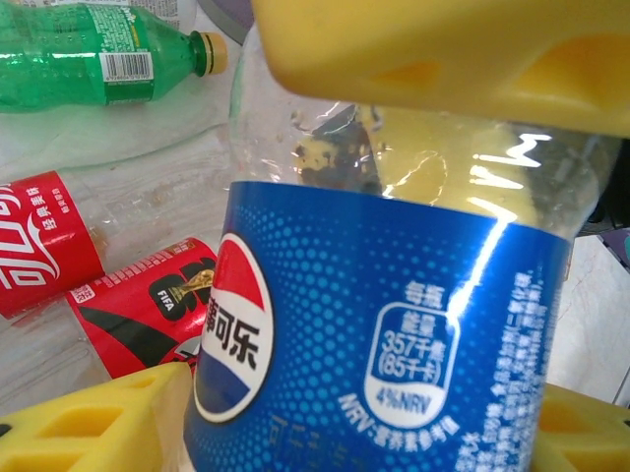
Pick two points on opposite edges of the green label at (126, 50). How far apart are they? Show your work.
Actual size ≈ 3.0 cm
Edge pixels: (100, 56), (148, 46)
Size in pixels = √((148 − 100)² + (56 − 46)²) = 49 px
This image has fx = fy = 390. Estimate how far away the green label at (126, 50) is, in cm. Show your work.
Distance from the camera = focal length × actual size / size in pixels = 390 × 3.0 / 49 = 23.9 cm
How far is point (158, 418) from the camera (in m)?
0.069
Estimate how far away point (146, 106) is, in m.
0.291
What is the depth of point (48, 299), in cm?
18.7
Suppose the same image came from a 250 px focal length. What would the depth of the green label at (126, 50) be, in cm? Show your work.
Distance from the camera = focal length × actual size / size in pixels = 250 × 3.0 / 49 = 15.3 cm
